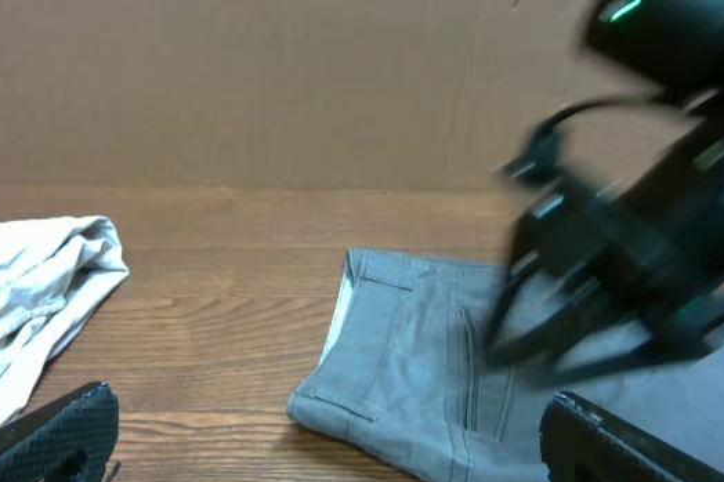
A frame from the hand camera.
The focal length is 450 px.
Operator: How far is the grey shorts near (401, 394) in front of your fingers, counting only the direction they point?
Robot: around 157 millimetres
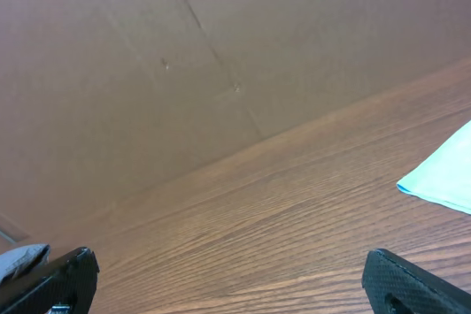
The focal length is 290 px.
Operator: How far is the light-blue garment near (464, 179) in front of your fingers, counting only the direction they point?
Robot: around 190 millimetres
